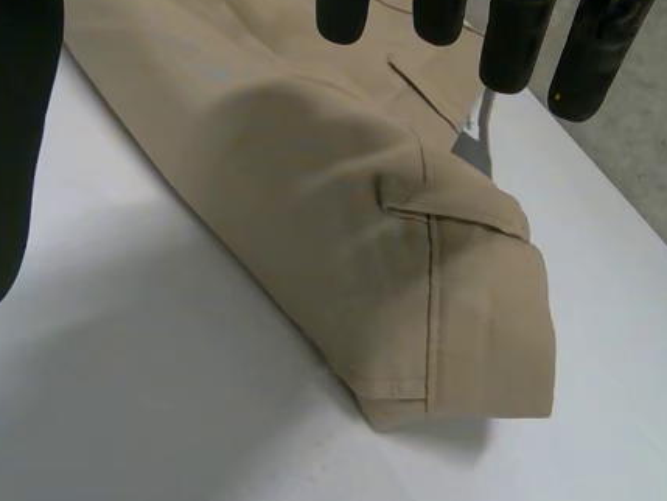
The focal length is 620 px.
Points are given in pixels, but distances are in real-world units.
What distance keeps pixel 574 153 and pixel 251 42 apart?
48.1 centimetres

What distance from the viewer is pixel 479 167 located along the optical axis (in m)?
0.40

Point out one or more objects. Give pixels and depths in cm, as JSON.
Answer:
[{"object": "folded shorts", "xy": [358, 217], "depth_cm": 20.2}]

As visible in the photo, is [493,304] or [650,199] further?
[650,199]

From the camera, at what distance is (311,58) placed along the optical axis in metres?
0.29

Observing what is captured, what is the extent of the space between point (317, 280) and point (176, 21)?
0.11 m

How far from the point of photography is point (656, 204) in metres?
0.64

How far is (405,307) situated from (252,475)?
70 millimetres

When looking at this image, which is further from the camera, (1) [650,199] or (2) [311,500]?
(1) [650,199]

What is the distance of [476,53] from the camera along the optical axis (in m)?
0.42

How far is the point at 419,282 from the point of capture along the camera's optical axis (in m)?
0.20

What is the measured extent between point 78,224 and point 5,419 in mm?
64

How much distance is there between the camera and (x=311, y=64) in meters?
0.28

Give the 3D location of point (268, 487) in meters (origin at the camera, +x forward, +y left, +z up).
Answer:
(0.174, 0.019, -0.068)

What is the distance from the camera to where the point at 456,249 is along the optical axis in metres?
0.20

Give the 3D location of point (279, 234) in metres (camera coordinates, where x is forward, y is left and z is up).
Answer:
(0.207, 0.018, 0.005)

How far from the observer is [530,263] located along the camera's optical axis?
21.1 cm

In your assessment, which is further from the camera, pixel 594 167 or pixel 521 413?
pixel 594 167
